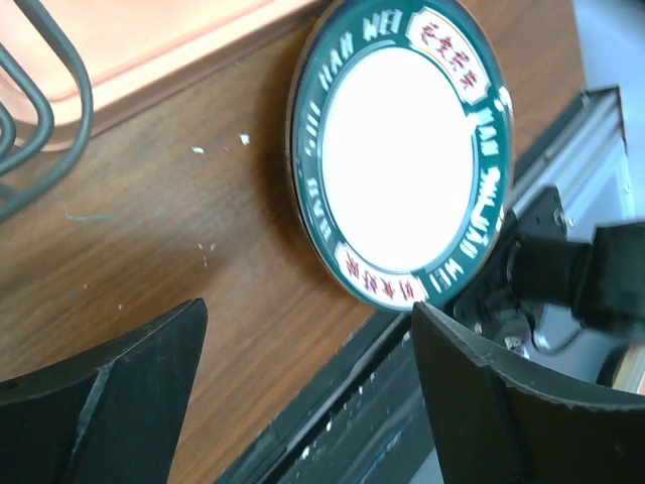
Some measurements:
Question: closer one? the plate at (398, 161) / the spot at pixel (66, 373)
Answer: The nearer one is the spot at pixel (66, 373).

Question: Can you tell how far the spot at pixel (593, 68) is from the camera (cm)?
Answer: Approximately 49.2 cm.

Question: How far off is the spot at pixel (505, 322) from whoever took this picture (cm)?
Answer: It's roughly 37.6 cm from the lens.

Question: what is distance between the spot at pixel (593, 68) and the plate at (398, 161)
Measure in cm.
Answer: It comes to 40.7 cm.

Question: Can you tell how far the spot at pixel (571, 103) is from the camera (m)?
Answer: It's roughly 0.445 m from the lens.

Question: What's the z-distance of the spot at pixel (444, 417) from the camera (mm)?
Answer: That's 109 mm.

